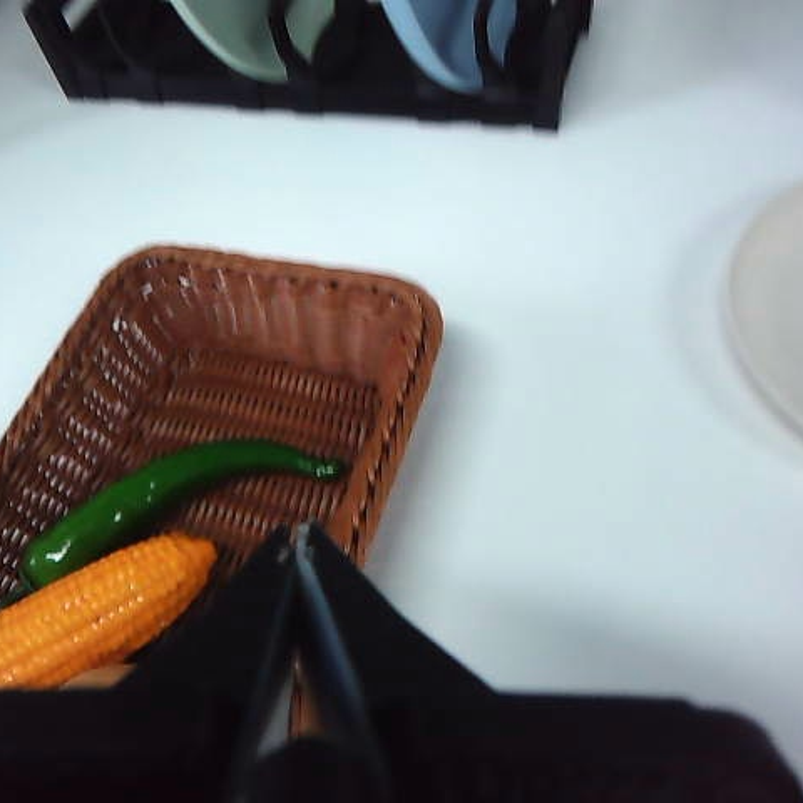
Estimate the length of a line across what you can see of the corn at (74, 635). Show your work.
Real size ≈ 4.1 cm
Edges: (49, 584), (90, 668)
Size in the image = √((90 - 49)² + (668 - 584)²) = 93 px
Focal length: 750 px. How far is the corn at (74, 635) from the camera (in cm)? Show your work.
Distance = focal length × real size / size in the image = 750 × 4.1 / 93 = 33.1 cm
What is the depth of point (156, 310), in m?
0.437
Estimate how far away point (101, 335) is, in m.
0.412
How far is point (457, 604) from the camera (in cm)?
35.4
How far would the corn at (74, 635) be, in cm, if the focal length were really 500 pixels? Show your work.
Distance = focal length × real size / size in the image = 500 × 4.1 / 93 = 22.0 cm
